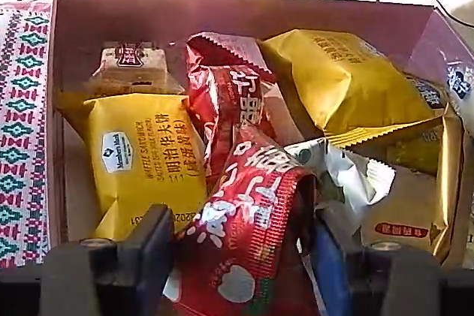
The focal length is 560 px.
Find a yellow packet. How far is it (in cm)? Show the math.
Pixel: (142, 141)
Opposite edges: (92, 168), (201, 155)
Apparent size = sqrt((201 - 92)**2 + (168 - 155)**2) = 110 px
True size ~ 4.6 cm
Depth = focal length * true size / apparent size = 560 * 4.6 / 110 = 23.4 cm
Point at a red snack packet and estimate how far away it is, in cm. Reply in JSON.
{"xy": [238, 284], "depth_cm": 13.6}
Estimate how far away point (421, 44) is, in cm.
38.2
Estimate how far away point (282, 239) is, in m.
0.138
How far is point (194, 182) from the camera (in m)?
0.220
